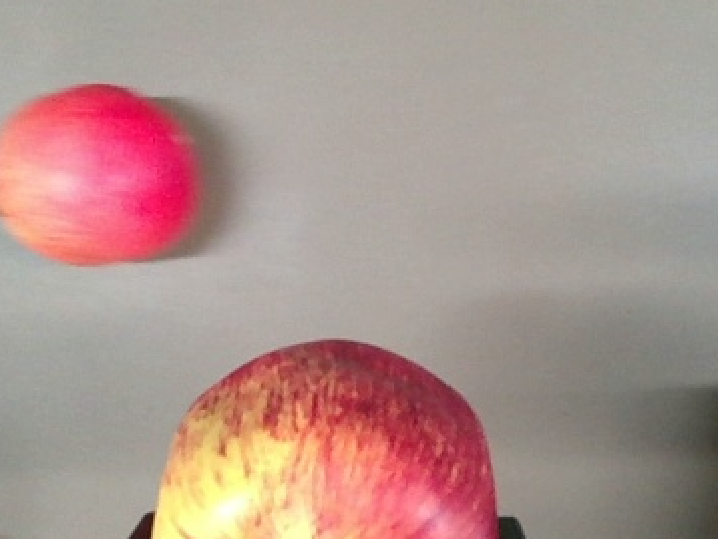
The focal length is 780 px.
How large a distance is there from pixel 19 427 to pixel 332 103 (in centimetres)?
21.2

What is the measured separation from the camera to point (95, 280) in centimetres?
36.3

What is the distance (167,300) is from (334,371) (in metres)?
0.234

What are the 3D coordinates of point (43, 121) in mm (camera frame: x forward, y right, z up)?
(292, -117, 55)

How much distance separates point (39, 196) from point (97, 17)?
10.7 cm

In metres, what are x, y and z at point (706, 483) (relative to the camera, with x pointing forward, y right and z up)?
(0.347, 0.158, -0.097)

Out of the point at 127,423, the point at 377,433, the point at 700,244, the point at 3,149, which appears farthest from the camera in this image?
the point at 127,423

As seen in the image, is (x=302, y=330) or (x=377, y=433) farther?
(x=302, y=330)

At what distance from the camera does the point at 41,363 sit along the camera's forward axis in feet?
1.205

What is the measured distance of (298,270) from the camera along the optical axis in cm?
35.5

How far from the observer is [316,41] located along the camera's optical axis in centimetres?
34.7

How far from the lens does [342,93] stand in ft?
1.141

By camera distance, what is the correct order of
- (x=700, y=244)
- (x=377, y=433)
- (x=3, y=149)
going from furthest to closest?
(x=700, y=244) → (x=3, y=149) → (x=377, y=433)

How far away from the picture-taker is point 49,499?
37.2 centimetres

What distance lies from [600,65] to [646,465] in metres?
0.180

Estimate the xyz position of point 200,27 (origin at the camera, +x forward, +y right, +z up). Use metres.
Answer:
(0.351, -0.071, 0.108)

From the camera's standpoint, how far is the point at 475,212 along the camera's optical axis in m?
0.347

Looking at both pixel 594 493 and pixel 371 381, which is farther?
pixel 594 493

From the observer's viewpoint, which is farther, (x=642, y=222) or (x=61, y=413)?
(x=61, y=413)

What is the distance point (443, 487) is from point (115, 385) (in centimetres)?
26.7

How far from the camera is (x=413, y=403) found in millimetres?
139

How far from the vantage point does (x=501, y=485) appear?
354mm

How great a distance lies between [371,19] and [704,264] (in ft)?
0.601
